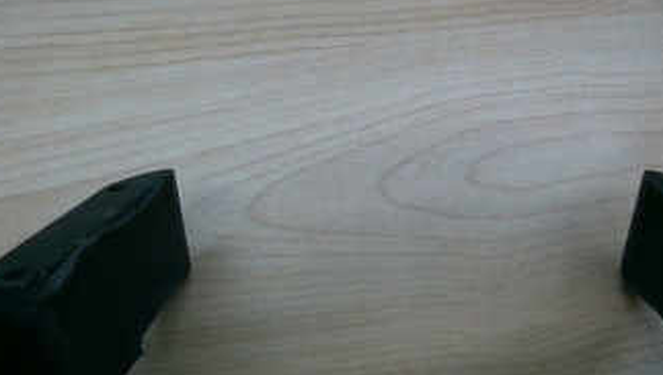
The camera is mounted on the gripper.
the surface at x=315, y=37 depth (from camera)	13.0 centimetres.
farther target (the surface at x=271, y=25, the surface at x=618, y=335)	The surface at x=271, y=25.
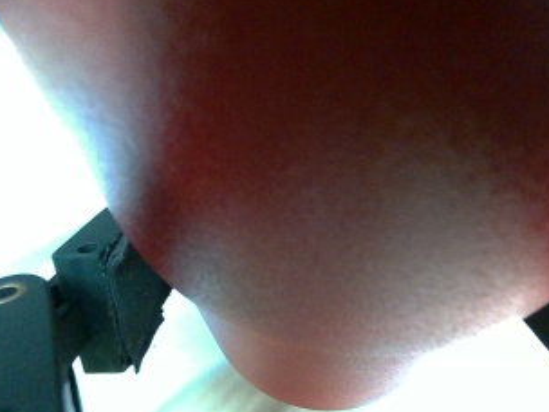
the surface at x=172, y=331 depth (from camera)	16.8 centimetres.
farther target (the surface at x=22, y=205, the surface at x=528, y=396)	The surface at x=22, y=205.
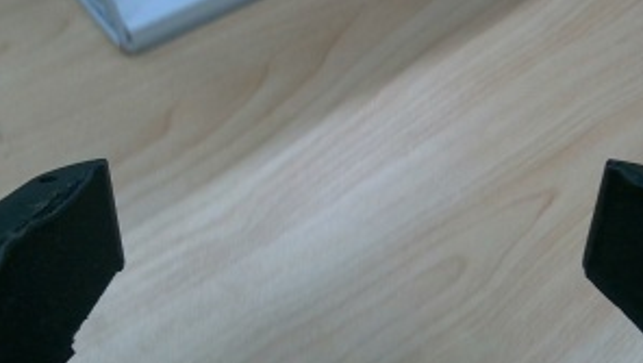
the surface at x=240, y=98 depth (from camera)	22.4 centimetres.
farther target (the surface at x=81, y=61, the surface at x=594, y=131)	The surface at x=81, y=61.
